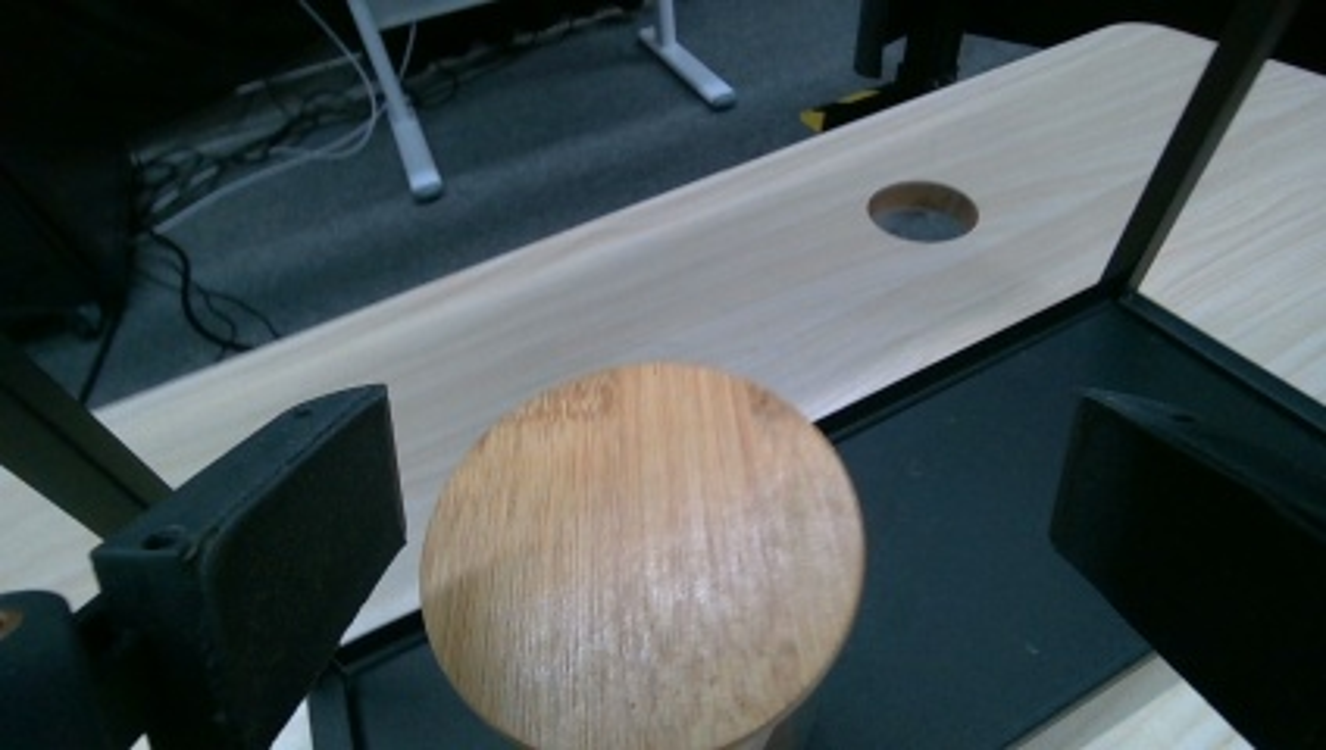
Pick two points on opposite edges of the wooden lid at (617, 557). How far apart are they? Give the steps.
Physical span ≈ 6.6 cm
Endpoints: (423, 557), (861, 557)
Span in the image = 861 - 423 = 438 px
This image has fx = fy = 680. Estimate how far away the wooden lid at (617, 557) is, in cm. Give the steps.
Distance from the camera = focal length · physical span / span in the image = 680 · 6.6 / 438 = 10.2 cm
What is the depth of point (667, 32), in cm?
182.5
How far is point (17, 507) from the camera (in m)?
0.255
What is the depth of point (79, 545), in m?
0.240
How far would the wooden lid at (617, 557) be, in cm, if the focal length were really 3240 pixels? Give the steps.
Distance from the camera = focal length · physical span / span in the image = 3240 · 6.6 / 438 = 48.8 cm
